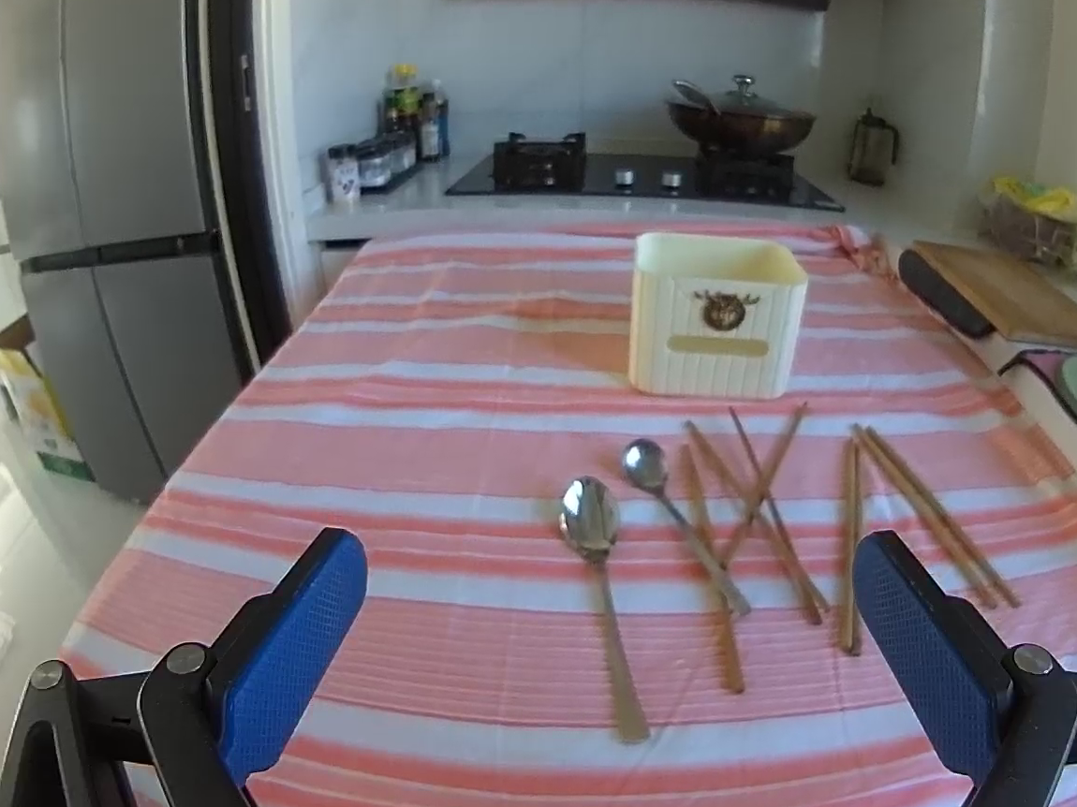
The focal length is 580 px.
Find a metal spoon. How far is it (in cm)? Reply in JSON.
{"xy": [646, 466], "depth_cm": 44.9}
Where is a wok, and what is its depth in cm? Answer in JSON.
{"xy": [740, 124], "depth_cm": 101.4}
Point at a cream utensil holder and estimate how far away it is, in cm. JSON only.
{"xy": [718, 305], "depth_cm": 50.8}
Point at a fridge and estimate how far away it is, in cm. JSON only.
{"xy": [183, 322], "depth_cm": 96.6}
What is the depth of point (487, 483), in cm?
44.5
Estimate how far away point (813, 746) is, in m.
0.25
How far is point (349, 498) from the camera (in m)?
0.42
